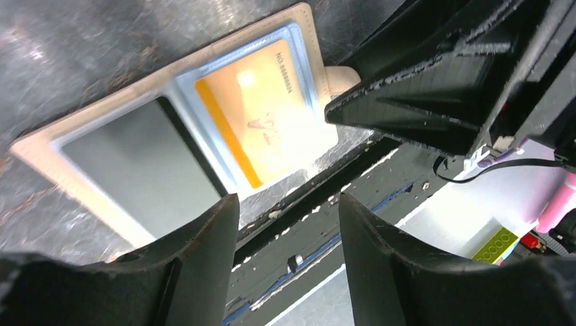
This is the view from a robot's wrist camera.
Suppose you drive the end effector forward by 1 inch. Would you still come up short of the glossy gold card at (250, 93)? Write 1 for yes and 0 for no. 1
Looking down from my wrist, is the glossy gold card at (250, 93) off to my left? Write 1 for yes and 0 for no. 1
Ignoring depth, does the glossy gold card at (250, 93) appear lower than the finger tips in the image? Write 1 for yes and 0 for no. 0
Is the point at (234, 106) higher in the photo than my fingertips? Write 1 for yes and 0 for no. 1
